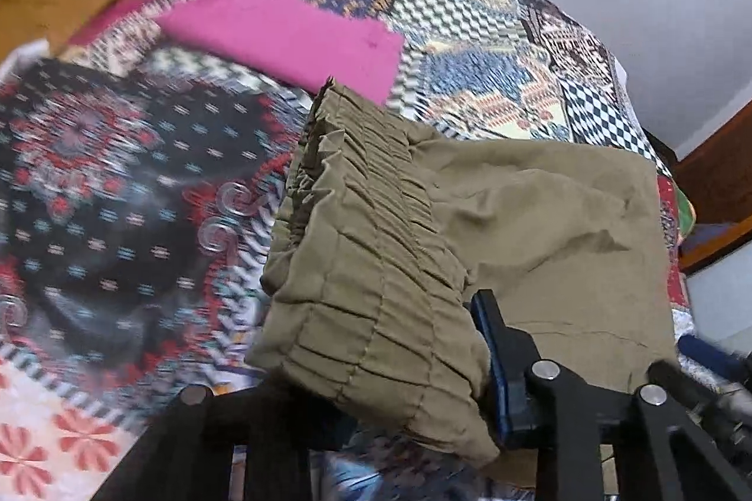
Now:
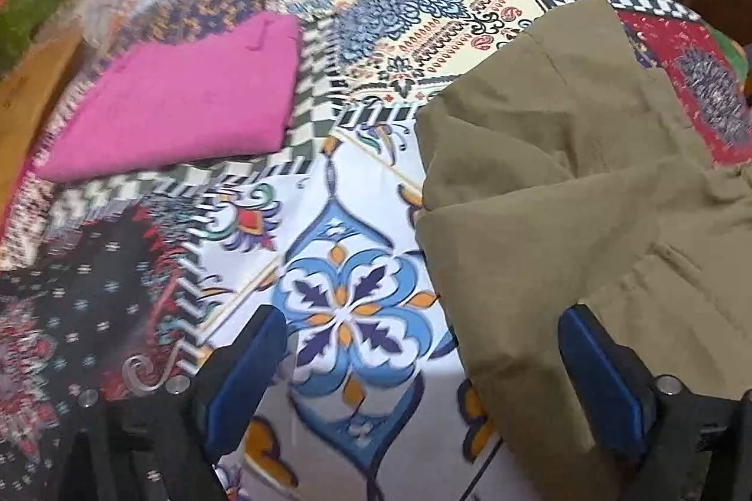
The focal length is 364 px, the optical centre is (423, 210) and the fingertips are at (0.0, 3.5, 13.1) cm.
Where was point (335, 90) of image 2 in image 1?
[419, 105]
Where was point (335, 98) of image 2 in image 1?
[418, 109]
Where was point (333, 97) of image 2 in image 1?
[417, 108]
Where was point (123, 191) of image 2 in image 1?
[243, 78]
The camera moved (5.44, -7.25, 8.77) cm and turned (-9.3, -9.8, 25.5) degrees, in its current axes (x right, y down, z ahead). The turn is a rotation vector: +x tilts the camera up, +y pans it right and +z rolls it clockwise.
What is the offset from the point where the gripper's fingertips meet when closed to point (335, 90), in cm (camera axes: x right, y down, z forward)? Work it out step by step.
In image 1: (419, 105)
Lens distortion: small
With the camera's turn undone = (419, 105) rotated by (9.3, 9.8, -25.5) degrees = (420, 38)
Disparity in x = 420 - 335 = 85 px
Pixels from centre = 420 - 423 = -3 px
Depth = (focal length · move right - pixels from centre · move ahead) / disparity = (364 · 5.44 - (-3) · 8.77) / 85 = (1980.16 - (-26.31)) / 85 = 2006.47 / 85 = 23.6 cm
Right of the camera ≈ -6.1 cm
Down from the camera ≈ -8.3 cm
From the fingertips = (right, down, depth) - fingertips = (-6.1, -8.3, 23.6) - (0.0, 3.5, 13.1) = (-6.1, -11.8, 10.5) cm
Is that point where the fingertips would close? no
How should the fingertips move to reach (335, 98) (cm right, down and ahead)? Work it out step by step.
In image 1: (418, 109)
Lens distortion: small
With the camera's turn undone = (418, 109) rotated by (9.3, 9.8, -25.5) degrees = (421, 42)
Disparity in x = 421 - 335 = 86 px
Pixels from centre = 421 - 423 = -2 px
Depth = (focal length · move right - pixels from centre · move ahead) / disparity = (364 · 5.44 - (-2) · 8.77) / 86 = (1980.16 - (-17.54)) / 86 = 1997.7 / 86 = 23.2 cm
Right of the camera ≈ -6.0 cm
Down from the camera ≈ -7.6 cm
From the fingertips = (right, down, depth) - fingertips = (-6.0, -7.6, 23.2) - (0.0, 3.5, 13.1) = (-6.0, -11.1, 10.1) cm
Is that point where the fingertips would close? no
